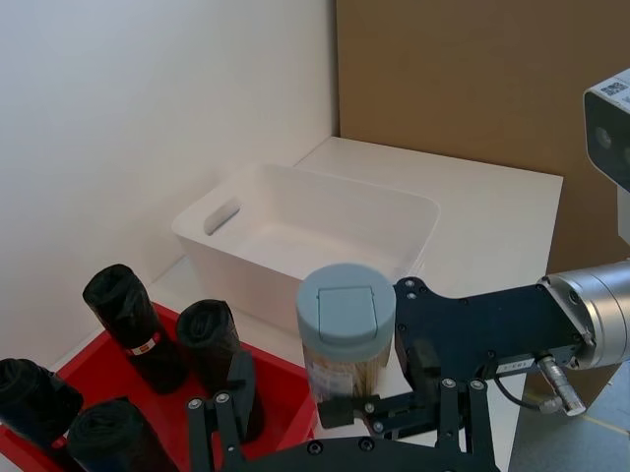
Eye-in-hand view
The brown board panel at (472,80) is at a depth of 67.7 centimetres.
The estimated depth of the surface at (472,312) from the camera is 21.5 centimetres.
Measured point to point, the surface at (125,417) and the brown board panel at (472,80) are 70.2 centimetres apart.
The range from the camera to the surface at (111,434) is 22.3 centimetres.
